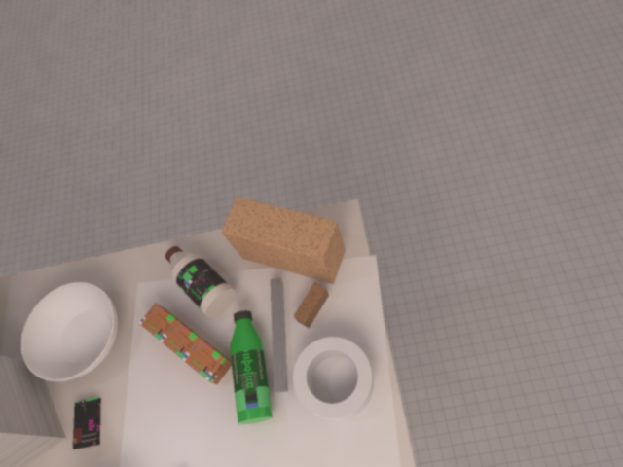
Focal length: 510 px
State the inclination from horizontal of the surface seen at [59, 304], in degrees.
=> 58°
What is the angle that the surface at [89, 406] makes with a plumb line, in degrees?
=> 90°
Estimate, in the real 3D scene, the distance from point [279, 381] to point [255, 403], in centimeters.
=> 5.5 centimeters
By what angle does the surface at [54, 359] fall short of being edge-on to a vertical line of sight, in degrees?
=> 44°
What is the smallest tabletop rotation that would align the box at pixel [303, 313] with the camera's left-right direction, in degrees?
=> 58°
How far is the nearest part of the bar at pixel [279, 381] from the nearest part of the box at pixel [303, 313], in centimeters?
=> 2.1 centimeters
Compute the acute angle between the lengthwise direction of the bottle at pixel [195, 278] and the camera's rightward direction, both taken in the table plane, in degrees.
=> 45°
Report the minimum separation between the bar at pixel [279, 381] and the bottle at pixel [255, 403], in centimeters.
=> 0.7 centimeters
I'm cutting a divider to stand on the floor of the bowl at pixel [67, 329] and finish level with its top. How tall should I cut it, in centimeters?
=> 5.3 centimeters
